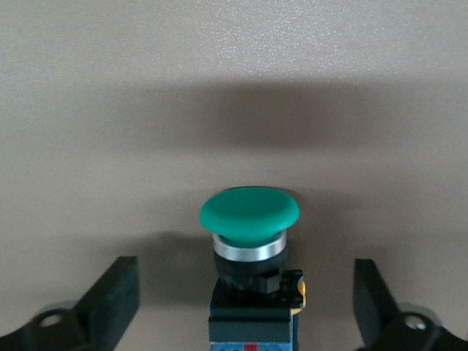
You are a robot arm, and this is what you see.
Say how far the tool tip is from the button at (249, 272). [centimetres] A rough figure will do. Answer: 2
